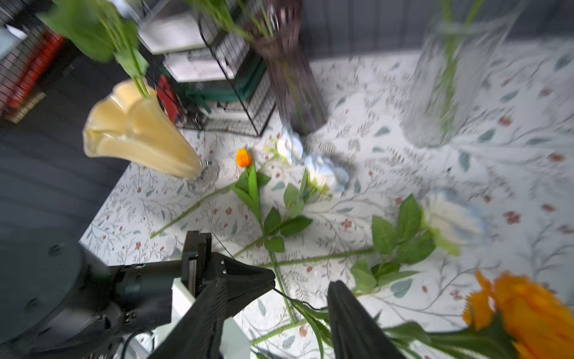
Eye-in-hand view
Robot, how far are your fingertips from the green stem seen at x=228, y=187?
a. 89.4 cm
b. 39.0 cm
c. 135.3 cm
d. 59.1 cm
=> b. 39.0 cm
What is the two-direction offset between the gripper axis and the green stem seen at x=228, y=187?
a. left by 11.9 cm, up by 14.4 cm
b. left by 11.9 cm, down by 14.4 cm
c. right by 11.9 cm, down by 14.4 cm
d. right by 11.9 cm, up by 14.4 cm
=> b. left by 11.9 cm, down by 14.4 cm
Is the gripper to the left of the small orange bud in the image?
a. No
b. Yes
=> a. No
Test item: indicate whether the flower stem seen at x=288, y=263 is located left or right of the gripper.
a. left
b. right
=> b. right
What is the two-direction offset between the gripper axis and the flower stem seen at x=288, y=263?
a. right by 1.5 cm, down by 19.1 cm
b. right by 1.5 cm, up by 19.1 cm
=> a. right by 1.5 cm, down by 19.1 cm
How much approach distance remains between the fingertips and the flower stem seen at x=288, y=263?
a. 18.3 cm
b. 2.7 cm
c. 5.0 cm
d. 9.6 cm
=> a. 18.3 cm
